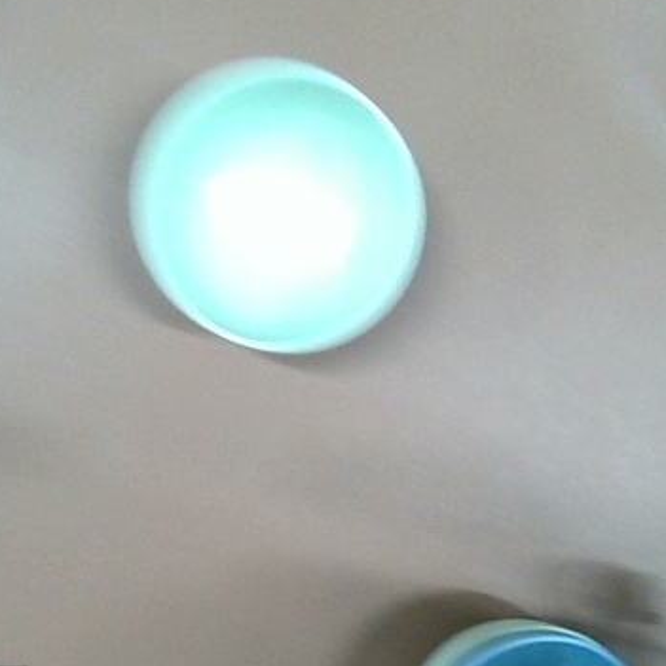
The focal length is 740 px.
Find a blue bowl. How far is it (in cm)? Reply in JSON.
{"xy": [279, 194], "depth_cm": 39.7}
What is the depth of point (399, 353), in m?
0.424
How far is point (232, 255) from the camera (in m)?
0.397
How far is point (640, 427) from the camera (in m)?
0.444
